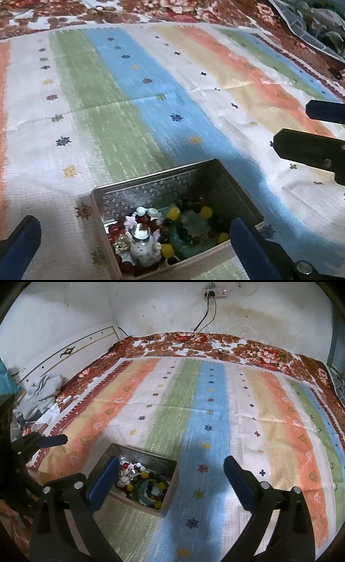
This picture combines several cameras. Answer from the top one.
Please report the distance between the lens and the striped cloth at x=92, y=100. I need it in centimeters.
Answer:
39.4 centimeters
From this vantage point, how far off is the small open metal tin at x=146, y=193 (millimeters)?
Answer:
238 millimeters
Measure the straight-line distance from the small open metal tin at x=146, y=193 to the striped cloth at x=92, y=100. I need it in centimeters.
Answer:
23.1 centimeters
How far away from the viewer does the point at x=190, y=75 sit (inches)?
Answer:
20.4 inches
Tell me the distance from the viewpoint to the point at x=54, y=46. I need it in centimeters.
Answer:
52.6 centimeters
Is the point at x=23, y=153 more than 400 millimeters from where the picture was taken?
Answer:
No
